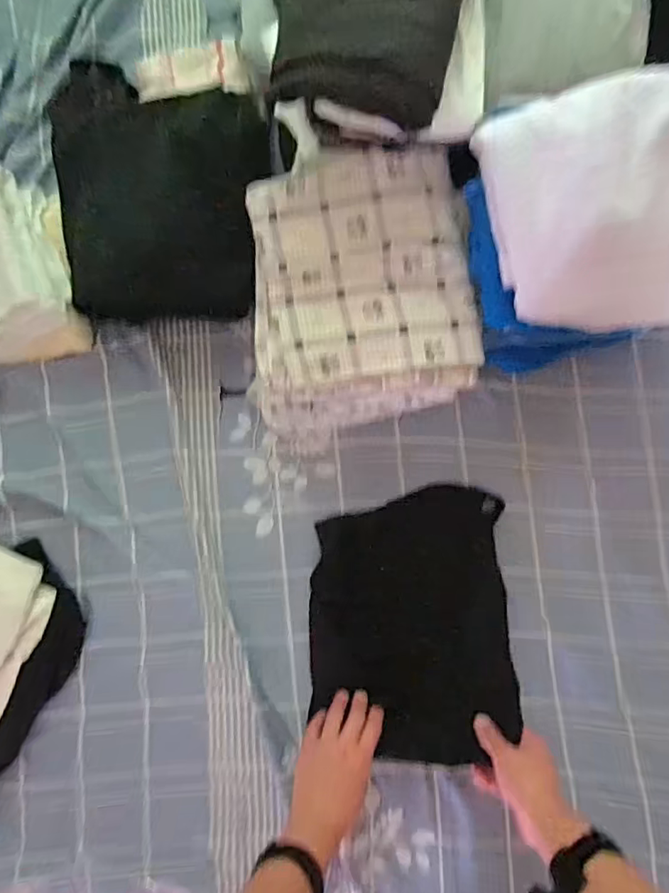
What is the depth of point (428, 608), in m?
0.659
